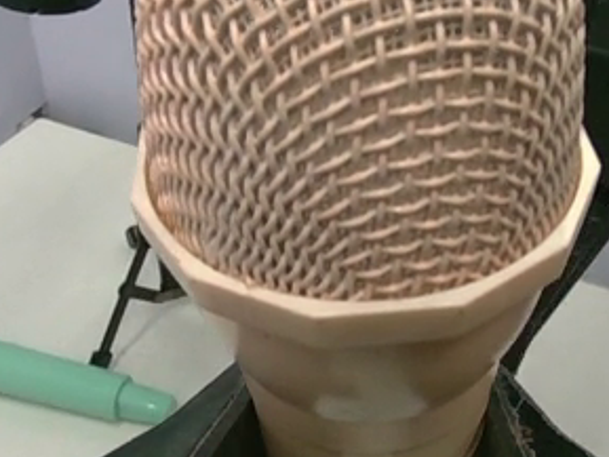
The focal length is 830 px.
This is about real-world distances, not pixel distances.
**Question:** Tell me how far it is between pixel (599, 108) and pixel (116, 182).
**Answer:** About 672 mm.

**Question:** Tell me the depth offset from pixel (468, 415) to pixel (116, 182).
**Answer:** About 686 mm.

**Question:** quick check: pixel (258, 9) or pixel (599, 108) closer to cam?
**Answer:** Pixel (258, 9).

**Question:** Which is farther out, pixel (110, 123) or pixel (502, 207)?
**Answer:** Pixel (110, 123).

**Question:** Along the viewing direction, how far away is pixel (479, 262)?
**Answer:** About 78 mm.

